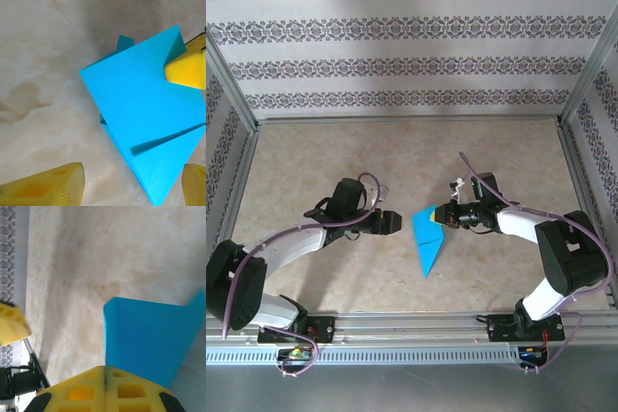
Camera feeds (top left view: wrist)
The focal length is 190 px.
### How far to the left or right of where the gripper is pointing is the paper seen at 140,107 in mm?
6 mm to the right

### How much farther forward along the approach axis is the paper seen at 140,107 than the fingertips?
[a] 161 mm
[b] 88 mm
[b] 88 mm

